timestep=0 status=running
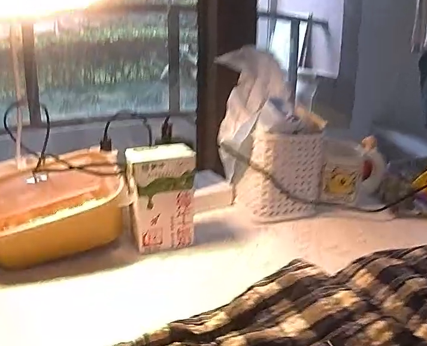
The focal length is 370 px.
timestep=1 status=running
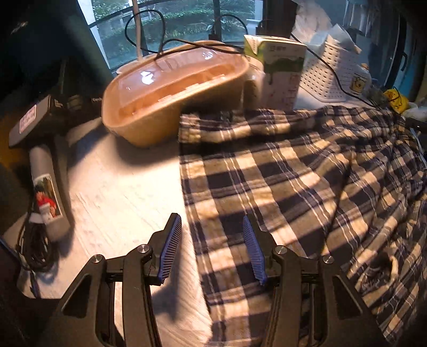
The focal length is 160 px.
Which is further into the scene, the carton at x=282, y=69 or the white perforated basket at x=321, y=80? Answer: the white perforated basket
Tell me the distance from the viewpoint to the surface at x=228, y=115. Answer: 15.5 cm
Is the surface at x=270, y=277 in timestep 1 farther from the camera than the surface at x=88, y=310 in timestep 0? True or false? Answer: false
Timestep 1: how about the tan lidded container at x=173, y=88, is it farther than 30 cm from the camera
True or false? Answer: false
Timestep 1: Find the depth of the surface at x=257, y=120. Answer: 15.6 cm
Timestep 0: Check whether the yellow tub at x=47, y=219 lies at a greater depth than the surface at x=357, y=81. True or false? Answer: false
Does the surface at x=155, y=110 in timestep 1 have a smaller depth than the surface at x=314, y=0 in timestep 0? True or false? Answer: true
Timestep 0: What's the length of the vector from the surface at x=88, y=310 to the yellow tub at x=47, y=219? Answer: 9.4 cm
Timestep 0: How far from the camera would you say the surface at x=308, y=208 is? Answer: 45.1 cm
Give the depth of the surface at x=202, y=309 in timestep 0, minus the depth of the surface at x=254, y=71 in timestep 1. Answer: 14.0 cm
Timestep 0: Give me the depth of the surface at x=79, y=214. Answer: 32.1 cm
